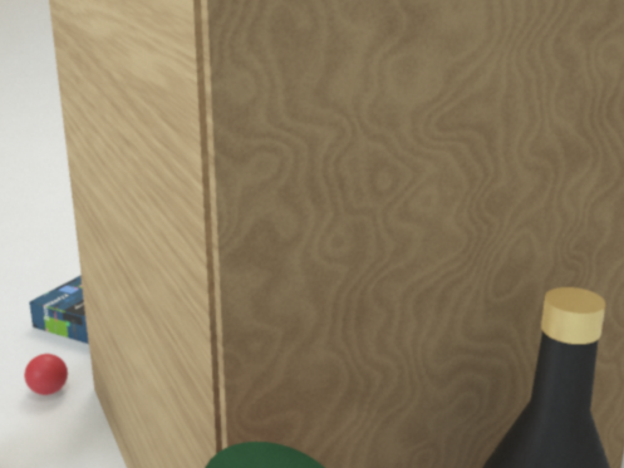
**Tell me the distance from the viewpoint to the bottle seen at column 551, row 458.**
around 42.7 cm

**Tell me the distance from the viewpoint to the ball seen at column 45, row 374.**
around 86.3 cm

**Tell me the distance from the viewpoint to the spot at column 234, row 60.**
around 37.7 cm

